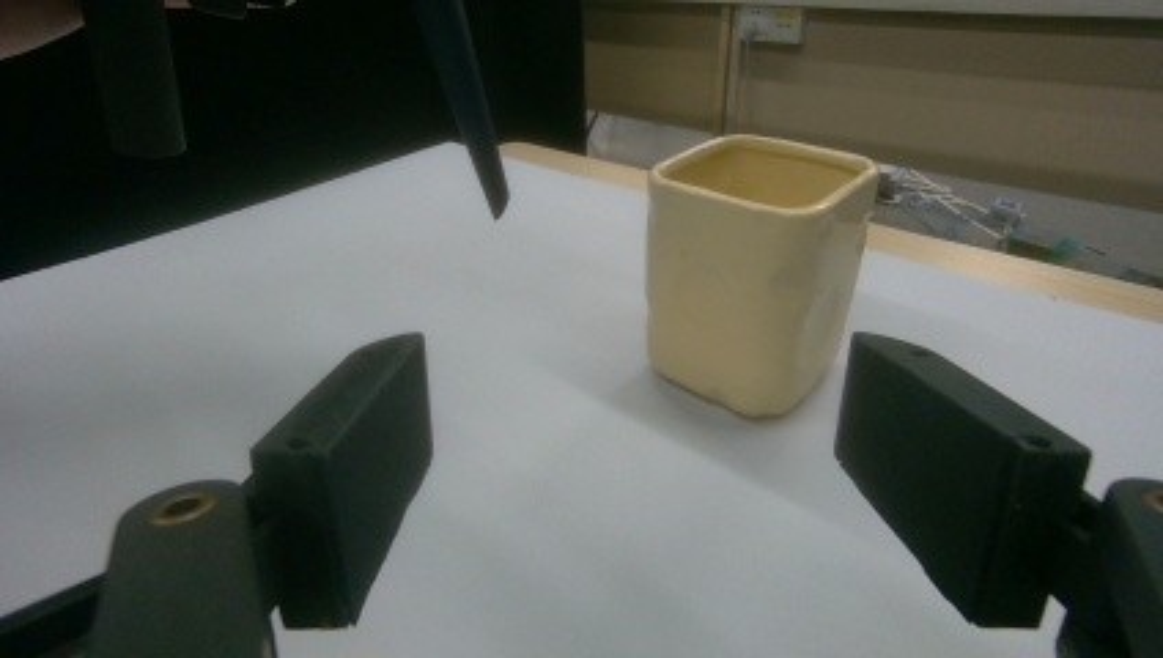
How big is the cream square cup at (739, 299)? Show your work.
Real size ≈ 13.1 cm
Edges: (719, 401), (771, 141)
Apparent size = √((771 - 719)² + (401 - 141)²) = 265 px
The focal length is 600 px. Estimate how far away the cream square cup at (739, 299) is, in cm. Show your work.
Distance = focal length · real size / apparent size = 600 · 13.1 / 265 = 29.7 cm
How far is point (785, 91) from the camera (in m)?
1.404
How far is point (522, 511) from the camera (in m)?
0.250
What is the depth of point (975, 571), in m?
0.072
